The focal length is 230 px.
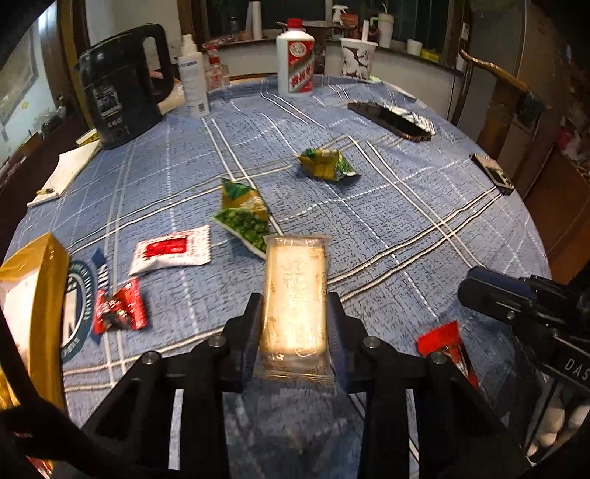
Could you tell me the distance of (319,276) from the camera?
124 mm

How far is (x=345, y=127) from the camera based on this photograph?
0.986 feet

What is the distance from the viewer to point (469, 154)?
31.0cm

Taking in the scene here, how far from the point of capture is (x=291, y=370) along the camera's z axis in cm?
9.7

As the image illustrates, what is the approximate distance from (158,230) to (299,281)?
0.15 metres

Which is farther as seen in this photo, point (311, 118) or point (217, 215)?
point (311, 118)

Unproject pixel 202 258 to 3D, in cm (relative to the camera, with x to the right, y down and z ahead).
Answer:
(-6.7, 1.1, 16.1)

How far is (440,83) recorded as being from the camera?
3.268 feet

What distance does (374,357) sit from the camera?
67 mm

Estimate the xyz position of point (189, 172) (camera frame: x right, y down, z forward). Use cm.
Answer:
(-12.0, -8.2, 23.6)

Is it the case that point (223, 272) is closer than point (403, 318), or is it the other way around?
point (403, 318)

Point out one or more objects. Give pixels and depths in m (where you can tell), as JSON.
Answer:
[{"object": "red candy wrapper", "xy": [120, 311], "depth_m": 0.120}, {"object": "round tabletop", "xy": [405, 228], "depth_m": 0.183}, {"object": "white-and-red sachet", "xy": [171, 251], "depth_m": 0.158}, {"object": "open gold bag", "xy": [35, 294]}, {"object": "clear-wrapped pale bar", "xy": [295, 294]}]

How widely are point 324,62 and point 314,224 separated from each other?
1.30m

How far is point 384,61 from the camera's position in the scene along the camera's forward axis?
0.99 m

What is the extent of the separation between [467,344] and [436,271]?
66 mm

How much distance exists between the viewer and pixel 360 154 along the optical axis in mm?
245

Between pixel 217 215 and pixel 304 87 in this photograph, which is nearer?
pixel 217 215

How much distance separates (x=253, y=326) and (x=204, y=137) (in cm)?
30.0
